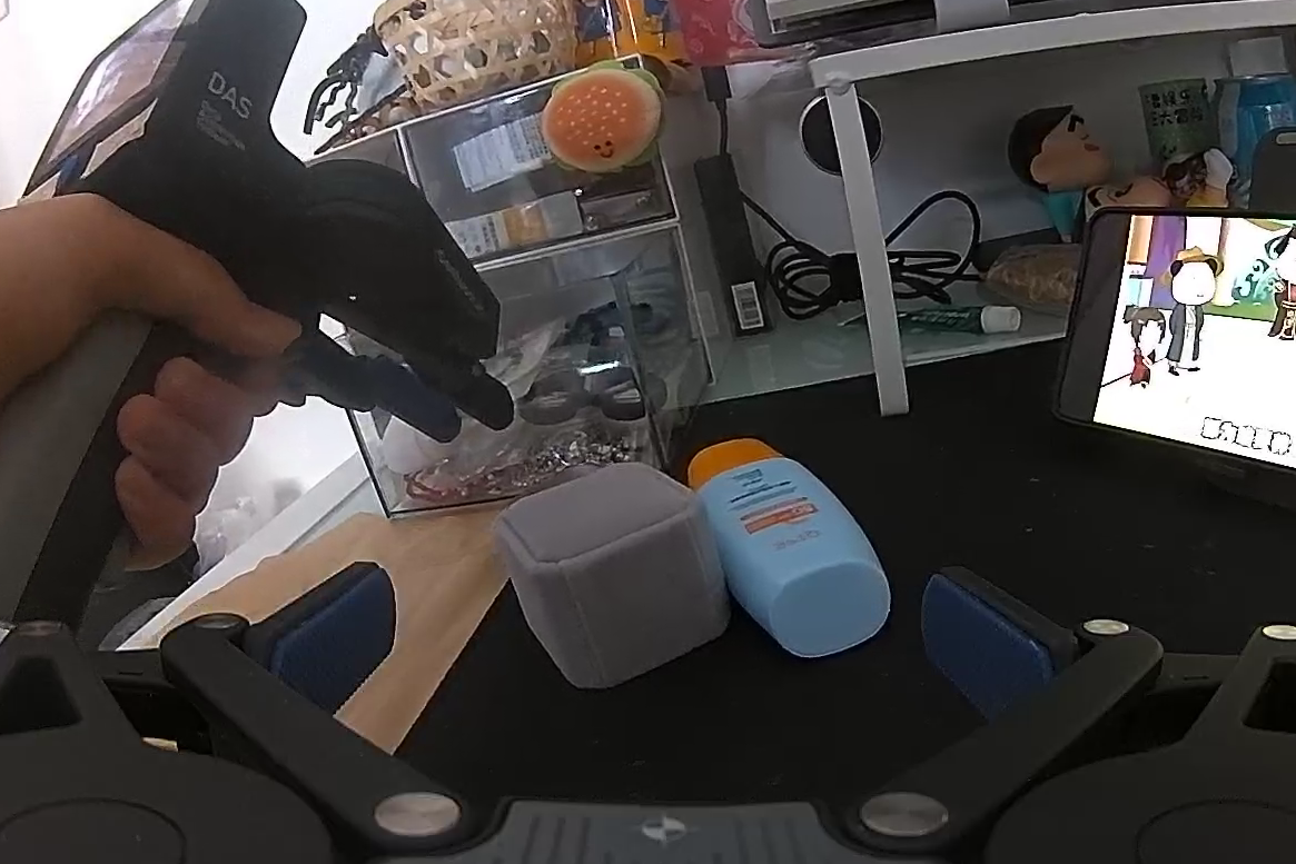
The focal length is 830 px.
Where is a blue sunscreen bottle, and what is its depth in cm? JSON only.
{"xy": [792, 548], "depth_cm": 21.0}
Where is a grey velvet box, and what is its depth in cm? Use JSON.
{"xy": [614, 581], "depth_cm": 19.9}
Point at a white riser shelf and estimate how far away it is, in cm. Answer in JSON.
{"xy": [1136, 20], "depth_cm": 26.1}
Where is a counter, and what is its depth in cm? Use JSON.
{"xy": [1064, 515], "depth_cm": 22.6}
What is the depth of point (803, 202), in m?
0.563
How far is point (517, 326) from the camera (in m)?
0.468
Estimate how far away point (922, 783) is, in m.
0.061
